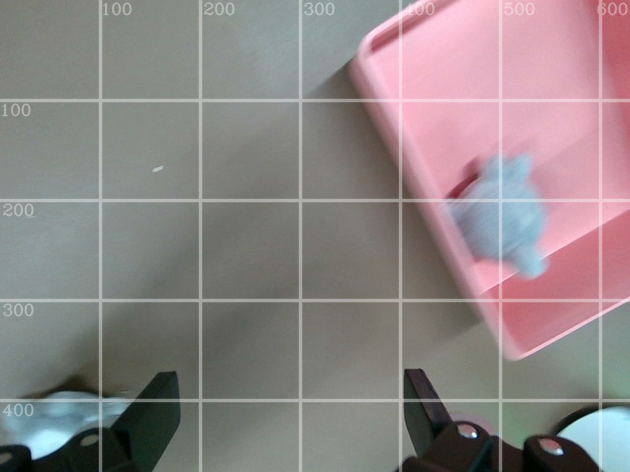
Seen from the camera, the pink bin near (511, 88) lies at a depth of 37.1 cm.
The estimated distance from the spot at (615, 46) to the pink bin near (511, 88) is 9.6 cm.
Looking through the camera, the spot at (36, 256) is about 37.3 cm away.
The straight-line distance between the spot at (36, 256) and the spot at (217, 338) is 19.8 cm.
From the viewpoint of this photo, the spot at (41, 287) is 38.4 cm away.
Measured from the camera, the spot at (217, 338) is 42.8 cm away.
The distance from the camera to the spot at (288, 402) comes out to 47.0 cm.
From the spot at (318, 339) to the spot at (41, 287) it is 29.6 cm.
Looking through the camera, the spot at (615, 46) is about 35.5 cm away.
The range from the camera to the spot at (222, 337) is 42.8 cm.
